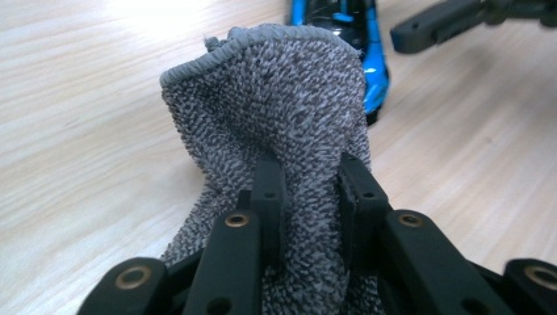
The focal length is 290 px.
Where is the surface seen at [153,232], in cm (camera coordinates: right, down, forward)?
(-6.0, 3.6, 13.5)

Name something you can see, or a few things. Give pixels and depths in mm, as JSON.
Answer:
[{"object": "grey knitted cloth", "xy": [276, 124], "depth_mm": 83}]

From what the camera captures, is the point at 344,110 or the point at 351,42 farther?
the point at 351,42

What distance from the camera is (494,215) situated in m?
0.17

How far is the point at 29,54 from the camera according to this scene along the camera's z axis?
163mm

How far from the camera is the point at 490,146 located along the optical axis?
0.20 m

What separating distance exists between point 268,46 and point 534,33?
32.3cm

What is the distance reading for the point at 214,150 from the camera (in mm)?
95

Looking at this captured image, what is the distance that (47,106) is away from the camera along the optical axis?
15.1 cm

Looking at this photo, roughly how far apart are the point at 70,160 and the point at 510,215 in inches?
9.99

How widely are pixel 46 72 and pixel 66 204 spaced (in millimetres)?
81

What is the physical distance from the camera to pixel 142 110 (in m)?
0.16

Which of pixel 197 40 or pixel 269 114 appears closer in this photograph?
pixel 269 114

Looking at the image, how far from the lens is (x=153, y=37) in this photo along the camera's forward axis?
18.5 centimetres

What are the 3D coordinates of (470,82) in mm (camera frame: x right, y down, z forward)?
(152, -60, 224)

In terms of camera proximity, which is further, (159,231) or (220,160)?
(159,231)

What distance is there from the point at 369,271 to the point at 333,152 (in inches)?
1.31

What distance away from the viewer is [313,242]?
7.7 cm
